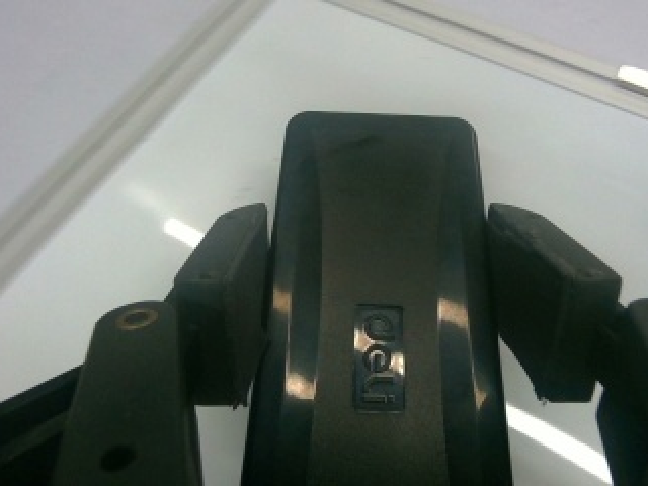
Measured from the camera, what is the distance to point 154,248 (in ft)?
0.44

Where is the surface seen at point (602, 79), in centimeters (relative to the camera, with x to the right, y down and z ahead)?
(10.0, -5.8, 15.2)

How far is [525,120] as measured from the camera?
14.7cm

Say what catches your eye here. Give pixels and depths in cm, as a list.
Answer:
- black eraser (377, 304): 8.5 cm

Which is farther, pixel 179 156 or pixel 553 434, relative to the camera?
pixel 179 156

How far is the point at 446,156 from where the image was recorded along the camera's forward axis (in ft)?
0.33

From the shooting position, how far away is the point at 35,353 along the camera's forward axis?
123 mm

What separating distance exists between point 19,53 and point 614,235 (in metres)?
0.23

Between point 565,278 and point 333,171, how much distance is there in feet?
0.17

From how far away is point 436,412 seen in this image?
0.249 ft

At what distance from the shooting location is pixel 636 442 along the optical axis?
0.06 metres

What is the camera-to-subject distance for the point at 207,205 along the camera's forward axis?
0.456ft

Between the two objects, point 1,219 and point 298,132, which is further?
point 1,219

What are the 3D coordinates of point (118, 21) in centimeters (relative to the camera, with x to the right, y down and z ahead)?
(-8.8, -9.6, 19.3)

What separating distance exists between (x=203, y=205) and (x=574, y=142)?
0.12 meters

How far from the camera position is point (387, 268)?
0.09m

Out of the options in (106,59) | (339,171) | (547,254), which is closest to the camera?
(547,254)

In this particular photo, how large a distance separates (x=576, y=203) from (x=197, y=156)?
0.400ft
